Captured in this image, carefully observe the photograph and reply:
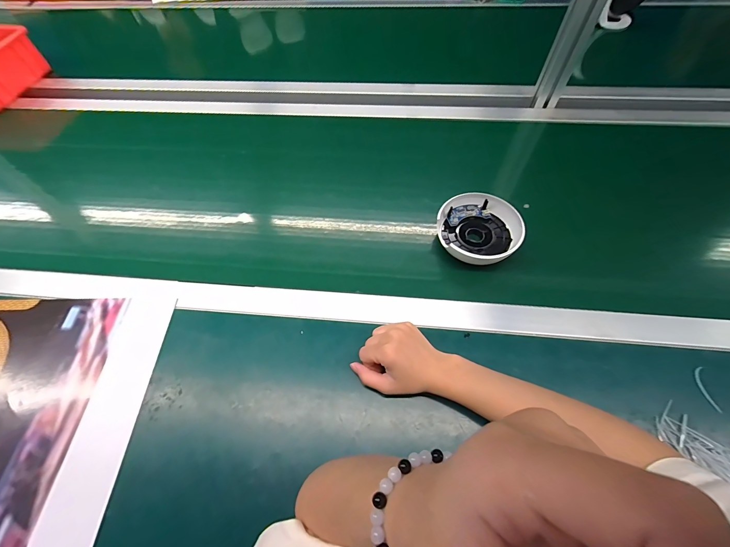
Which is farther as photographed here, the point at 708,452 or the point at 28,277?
the point at 28,277

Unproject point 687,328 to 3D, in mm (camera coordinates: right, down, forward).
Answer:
(403, 69, 393)

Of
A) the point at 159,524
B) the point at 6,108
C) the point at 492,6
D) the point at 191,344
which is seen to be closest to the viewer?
the point at 159,524

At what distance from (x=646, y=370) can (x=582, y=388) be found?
79mm

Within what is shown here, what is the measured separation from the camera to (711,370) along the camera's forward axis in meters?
0.359

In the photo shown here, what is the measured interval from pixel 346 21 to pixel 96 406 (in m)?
1.371

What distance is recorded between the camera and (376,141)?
2.358 ft

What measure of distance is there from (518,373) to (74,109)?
1.024m

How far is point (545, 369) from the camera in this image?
1.222 feet

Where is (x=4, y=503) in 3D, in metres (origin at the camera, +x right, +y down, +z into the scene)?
(-0.374, 0.238, 0.325)

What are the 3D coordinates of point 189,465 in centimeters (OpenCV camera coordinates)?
(-18.9, 20.7, 33.7)

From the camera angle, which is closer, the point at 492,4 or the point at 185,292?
the point at 185,292

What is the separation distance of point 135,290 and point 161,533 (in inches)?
11.87

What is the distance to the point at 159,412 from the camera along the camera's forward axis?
0.363 m

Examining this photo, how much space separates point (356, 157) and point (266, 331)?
1.606 feet

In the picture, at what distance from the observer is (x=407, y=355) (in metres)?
0.334

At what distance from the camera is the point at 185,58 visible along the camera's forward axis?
4.602 feet

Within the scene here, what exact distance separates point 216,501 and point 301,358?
0.538ft

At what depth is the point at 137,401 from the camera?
37.7 cm

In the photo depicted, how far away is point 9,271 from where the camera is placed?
1.581 feet

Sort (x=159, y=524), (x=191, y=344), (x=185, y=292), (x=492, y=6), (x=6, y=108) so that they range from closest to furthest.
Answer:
(x=159, y=524) → (x=191, y=344) → (x=185, y=292) → (x=6, y=108) → (x=492, y=6)

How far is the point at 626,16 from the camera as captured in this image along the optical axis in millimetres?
784

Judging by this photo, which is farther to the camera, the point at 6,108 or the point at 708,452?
the point at 6,108
